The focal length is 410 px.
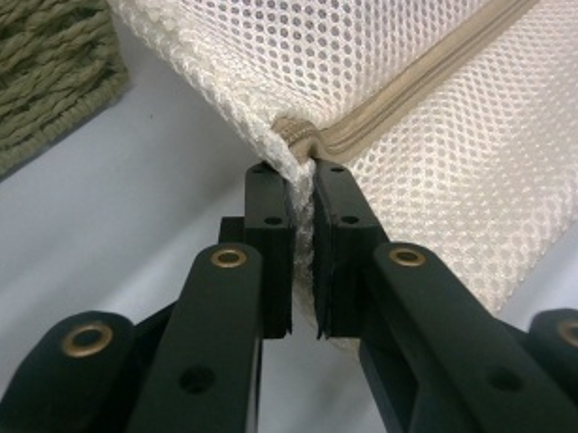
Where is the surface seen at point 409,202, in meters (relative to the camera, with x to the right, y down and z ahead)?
(0.035, -0.004, 0.121)

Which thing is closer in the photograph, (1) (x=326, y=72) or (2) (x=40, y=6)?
(2) (x=40, y=6)

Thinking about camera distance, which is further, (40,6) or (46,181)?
(46,181)

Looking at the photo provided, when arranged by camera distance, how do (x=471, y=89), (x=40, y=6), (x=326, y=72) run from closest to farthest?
(x=40, y=6) < (x=326, y=72) < (x=471, y=89)

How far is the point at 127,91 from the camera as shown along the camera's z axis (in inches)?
5.82

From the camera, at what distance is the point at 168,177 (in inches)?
5.29

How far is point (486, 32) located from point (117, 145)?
0.149 metres

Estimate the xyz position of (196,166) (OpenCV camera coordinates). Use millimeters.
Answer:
(-32, -17, 138)

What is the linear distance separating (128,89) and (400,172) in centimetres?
10.1

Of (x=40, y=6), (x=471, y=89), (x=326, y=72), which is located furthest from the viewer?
(x=471, y=89)

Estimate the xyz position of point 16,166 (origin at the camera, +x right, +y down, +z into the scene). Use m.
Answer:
(-0.089, -0.016, 0.128)

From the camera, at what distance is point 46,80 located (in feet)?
0.383

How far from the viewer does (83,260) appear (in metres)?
0.117

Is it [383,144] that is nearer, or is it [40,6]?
[40,6]

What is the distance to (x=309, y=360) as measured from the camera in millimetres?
114

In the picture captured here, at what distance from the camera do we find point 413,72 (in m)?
0.146

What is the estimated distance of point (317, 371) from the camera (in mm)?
113

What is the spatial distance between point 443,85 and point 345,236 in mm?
109

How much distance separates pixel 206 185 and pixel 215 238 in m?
0.019

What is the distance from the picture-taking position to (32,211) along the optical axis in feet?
0.400

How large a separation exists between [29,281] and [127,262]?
27mm

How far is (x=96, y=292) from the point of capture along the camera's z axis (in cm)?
11.4
